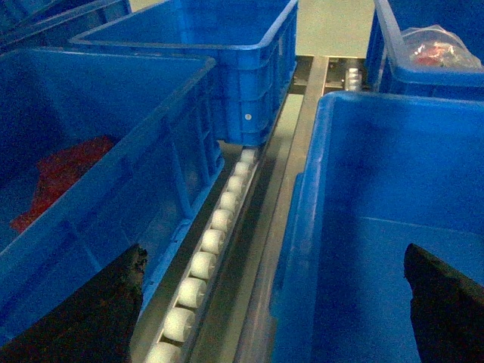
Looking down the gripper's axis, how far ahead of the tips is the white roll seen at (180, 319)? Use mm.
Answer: 130
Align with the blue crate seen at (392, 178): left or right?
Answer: right
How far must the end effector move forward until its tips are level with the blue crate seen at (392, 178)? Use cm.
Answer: 22.2
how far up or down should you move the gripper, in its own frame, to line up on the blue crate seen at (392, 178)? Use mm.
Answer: 93 down
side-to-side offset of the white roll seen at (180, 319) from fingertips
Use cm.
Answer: 7.9 to the left
